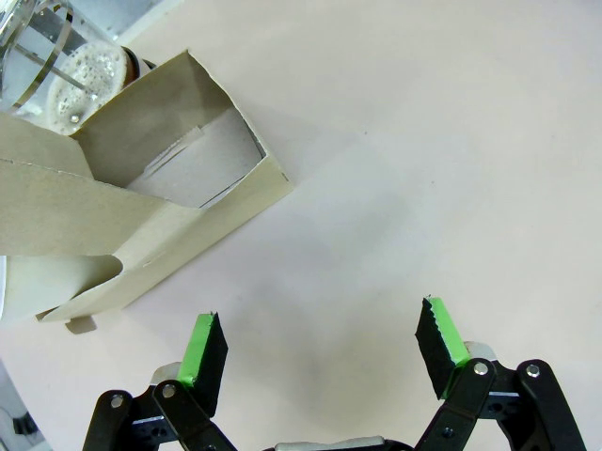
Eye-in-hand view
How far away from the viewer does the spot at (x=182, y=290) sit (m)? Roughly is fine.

The camera depth at the spot at (x=182, y=290) is 0.25 meters.

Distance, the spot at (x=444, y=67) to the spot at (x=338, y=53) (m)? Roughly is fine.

The segment joining the spot at (x=444, y=67) and the spot at (x=338, y=53) has a length of 0.09 meters.

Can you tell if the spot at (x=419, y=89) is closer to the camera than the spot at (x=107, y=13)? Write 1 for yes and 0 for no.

1

